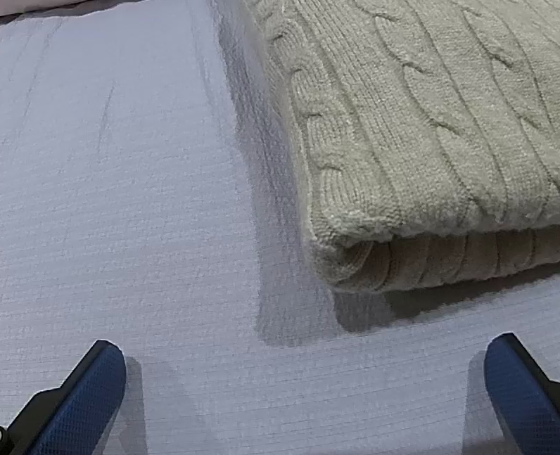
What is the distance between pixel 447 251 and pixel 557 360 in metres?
0.049

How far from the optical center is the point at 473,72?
0.100 m

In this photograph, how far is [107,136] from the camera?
0.160 meters

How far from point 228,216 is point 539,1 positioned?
13.8 cm

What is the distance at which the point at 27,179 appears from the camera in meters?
0.148

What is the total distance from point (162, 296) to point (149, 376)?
2.4cm

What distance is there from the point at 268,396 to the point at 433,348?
45mm

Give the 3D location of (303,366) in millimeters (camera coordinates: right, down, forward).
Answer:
(6, 35, 106)

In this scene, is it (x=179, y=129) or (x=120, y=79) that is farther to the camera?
(x=120, y=79)

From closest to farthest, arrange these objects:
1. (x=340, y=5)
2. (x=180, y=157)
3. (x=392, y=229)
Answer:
(x=392, y=229)
(x=340, y=5)
(x=180, y=157)

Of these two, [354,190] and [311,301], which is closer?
[354,190]

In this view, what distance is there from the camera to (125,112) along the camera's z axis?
167mm

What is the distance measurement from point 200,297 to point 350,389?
4.8 centimetres

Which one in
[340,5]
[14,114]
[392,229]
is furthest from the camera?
[14,114]

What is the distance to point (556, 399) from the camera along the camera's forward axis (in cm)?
6.7

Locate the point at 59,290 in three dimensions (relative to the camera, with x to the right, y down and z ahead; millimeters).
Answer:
(-68, 19, 121)

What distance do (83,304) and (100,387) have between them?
35 millimetres

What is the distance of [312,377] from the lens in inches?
4.12

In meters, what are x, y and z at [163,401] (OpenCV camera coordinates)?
(-0.030, 0.044, 0.102)

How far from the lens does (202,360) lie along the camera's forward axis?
0.108m

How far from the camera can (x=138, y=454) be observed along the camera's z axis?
0.093 metres

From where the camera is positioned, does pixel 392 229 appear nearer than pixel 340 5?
Yes

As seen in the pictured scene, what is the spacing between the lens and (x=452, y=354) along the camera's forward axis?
10.6cm
